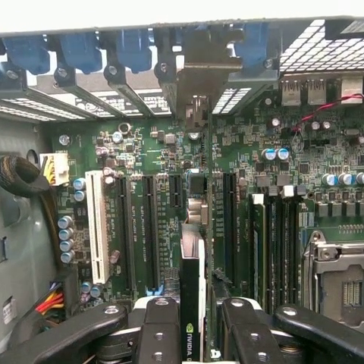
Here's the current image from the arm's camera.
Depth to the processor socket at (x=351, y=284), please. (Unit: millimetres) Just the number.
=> 233
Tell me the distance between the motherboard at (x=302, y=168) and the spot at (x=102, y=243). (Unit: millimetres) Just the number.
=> 163
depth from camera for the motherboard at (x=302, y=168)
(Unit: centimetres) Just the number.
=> 22.7
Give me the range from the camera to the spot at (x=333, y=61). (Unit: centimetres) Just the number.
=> 16.7
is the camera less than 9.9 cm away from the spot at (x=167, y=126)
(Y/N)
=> N
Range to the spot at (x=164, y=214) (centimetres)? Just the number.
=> 23.4
